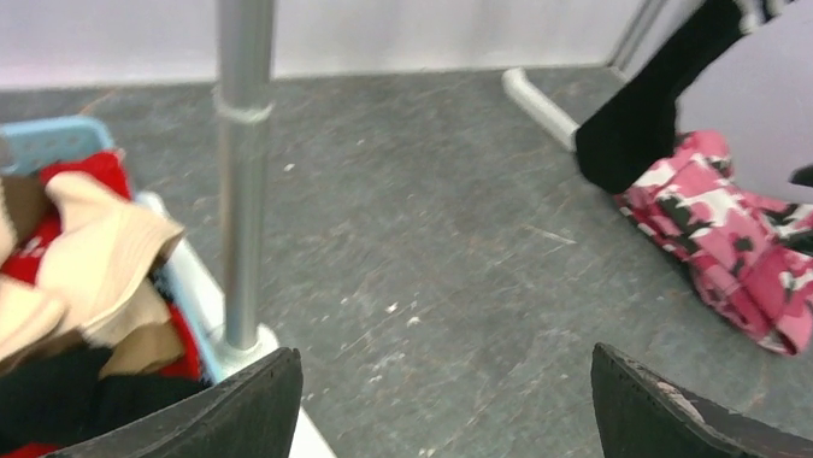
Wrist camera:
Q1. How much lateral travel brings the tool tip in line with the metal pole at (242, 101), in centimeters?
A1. Left: 8.8 centimeters.

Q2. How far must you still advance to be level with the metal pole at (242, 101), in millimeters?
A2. 128 millimeters.

